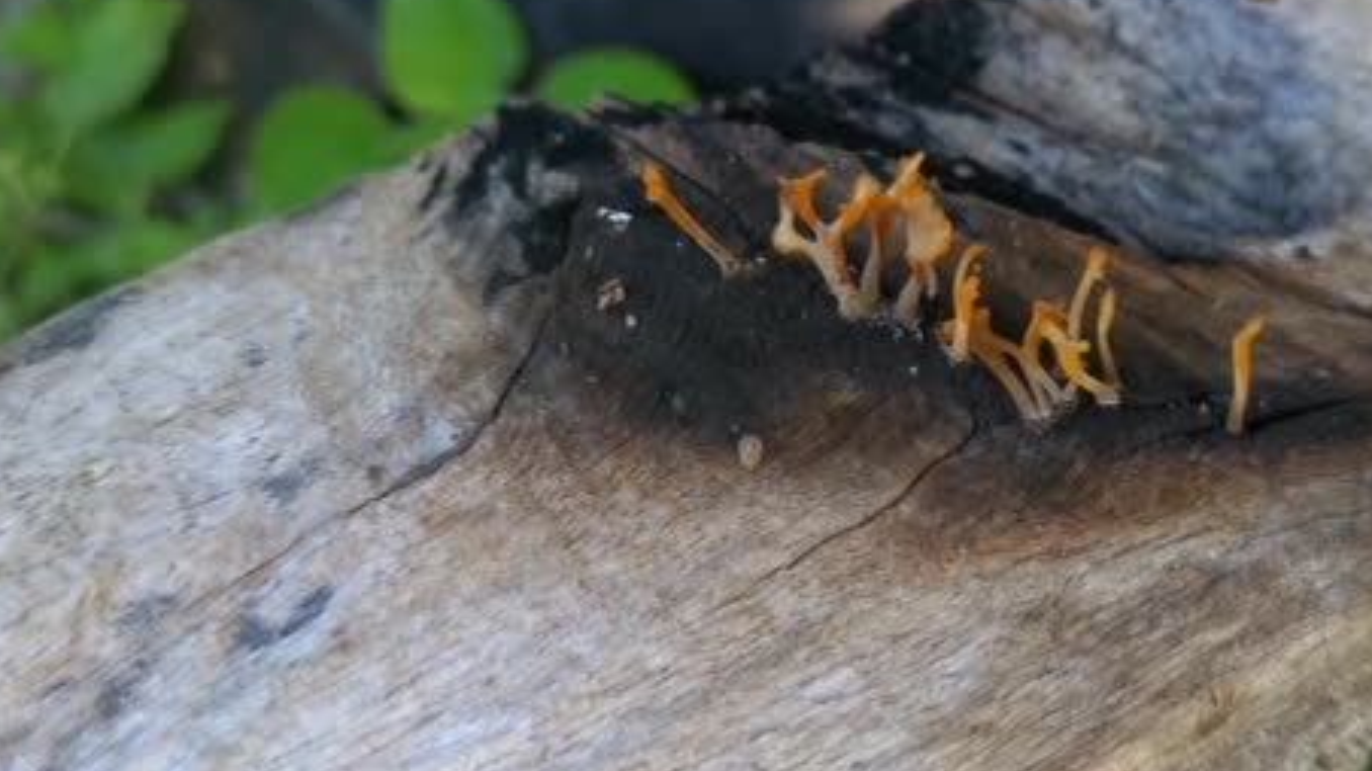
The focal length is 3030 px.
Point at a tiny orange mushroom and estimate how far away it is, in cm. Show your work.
Pixel: (918, 235)
Edges: (918, 153), (918, 317)
Apparent span = 317 - 153 = 164 px
True span ≈ 1.2 cm
Depth = focal length * true span / apparent span = 3030 * 1.2 / 164 = 22.2 cm
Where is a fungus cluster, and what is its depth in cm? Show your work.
Pixel: (966, 329)
Edges: (645, 165), (1246, 414)
Apparent span = sqrt((1246 - 645)^2 + (414 - 165)^2) = 651 px
True span ≈ 4.7 cm
Depth = focal length * true span / apparent span = 3030 * 4.7 / 651 = 21.9 cm
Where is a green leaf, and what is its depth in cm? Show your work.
Pixel: (147, 150)
Edges: (71, 183), (232, 113)
Apparent span = sqrt((232 - 71)^2 + (183 - 113)^2) = 176 px
True span ≈ 2.2 cm
Depth = focal length * true span / apparent span = 3030 * 2.2 / 176 = 37.9 cm
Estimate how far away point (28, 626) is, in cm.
21.3
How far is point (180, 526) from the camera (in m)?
0.218
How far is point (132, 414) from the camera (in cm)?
22.6
